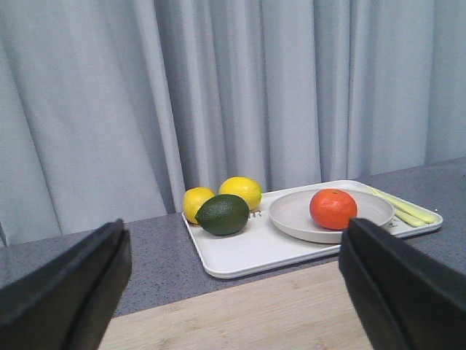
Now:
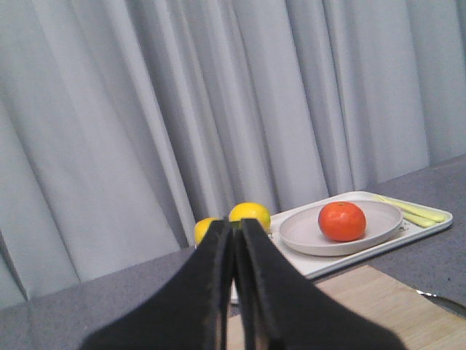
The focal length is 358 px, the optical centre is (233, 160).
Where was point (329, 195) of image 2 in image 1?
[322, 180]
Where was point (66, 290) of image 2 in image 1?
[47, 240]
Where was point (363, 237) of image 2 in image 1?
hidden
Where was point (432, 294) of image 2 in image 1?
hidden
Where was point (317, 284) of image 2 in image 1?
[300, 271]
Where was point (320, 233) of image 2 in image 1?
[310, 218]
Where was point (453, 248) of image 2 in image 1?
[439, 251]
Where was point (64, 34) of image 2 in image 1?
out of view
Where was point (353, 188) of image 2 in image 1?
[346, 177]
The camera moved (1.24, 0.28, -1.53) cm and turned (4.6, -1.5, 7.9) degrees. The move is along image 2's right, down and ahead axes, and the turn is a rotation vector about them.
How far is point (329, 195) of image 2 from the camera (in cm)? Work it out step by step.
Same point in image 1: (322, 180)
Lens distortion: small
With the camera's turn undone = (322, 180) rotated by (-4.6, 1.5, -7.9) degrees = (337, 196)
Parallax in x = 337 − 329 = 8 px, too small to triangulate
Depth by eye ≈ 82.8 cm
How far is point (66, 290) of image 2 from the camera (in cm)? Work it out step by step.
Same point in image 1: (47, 240)
Lens distortion: small
With the camera's turn undone = (47, 240) rotated by (-4.6, 1.5, -7.9) degrees = (69, 294)
Parallax in y = 294 − 290 = 4 px, too small to triangulate
Depth by eye ≈ 62.5 cm
